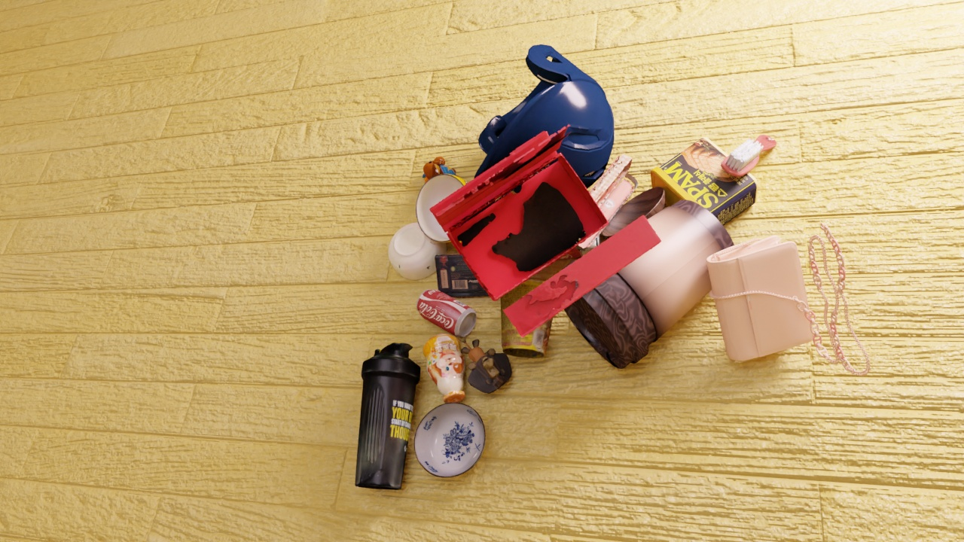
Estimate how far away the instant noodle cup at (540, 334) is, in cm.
108.4
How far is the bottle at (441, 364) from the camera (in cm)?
110.4
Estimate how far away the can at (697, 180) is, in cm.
110.1
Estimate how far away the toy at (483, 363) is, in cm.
108.7
